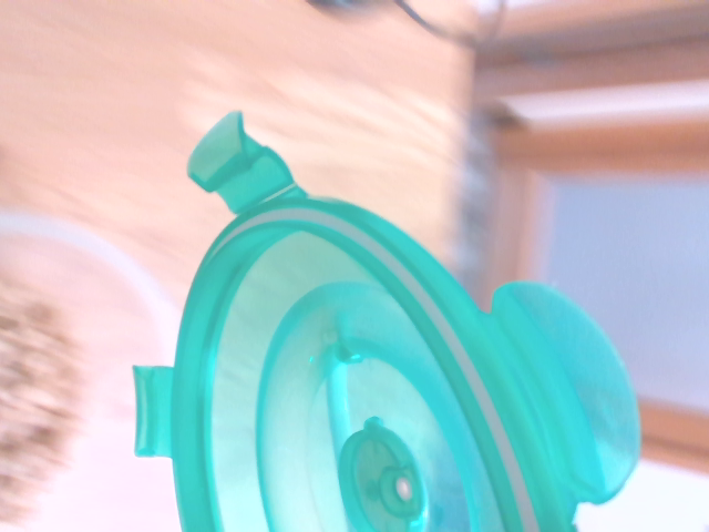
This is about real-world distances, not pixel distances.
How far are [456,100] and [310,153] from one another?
16.3cm

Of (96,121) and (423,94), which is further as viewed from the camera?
(423,94)

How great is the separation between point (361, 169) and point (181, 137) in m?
0.141

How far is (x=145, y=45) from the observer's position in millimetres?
340

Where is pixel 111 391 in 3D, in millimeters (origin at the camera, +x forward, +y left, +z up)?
(340, 123, -66)

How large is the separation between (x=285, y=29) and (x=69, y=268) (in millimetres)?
190

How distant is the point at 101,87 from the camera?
32.5 centimetres

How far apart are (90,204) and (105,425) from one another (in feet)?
0.362

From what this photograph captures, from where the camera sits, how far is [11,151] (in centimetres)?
29.5

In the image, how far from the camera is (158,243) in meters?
0.362

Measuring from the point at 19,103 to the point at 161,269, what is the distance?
0.105m

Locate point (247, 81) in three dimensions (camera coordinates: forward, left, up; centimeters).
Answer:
(39.6, 6.4, 10.5)

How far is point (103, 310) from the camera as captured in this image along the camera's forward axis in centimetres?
33.4

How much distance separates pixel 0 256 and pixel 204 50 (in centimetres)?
15.1

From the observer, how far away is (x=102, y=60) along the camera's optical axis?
324mm

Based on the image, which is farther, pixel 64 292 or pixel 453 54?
pixel 453 54

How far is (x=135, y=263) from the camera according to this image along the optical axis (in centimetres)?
34.6

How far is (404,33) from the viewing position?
0.485 metres

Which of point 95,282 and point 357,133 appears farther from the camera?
point 357,133

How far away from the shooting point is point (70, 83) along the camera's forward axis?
0.314 m

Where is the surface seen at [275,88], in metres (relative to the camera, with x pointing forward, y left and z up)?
(0.412, 0.049, 0.105)
